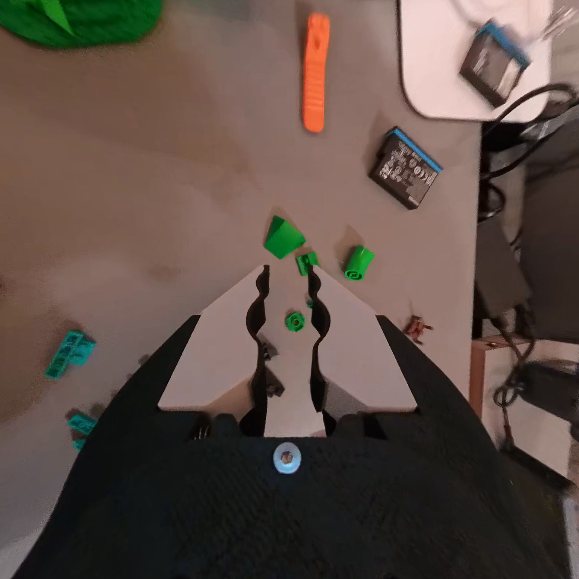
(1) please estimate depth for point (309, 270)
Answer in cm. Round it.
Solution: 13 cm.
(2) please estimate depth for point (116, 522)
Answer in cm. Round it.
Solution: 4 cm.
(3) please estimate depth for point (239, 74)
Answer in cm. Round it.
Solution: 17 cm.
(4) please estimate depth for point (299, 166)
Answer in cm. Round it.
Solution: 19 cm.
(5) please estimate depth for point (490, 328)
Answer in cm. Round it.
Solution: 30 cm.
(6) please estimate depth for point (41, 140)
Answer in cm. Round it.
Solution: 14 cm.
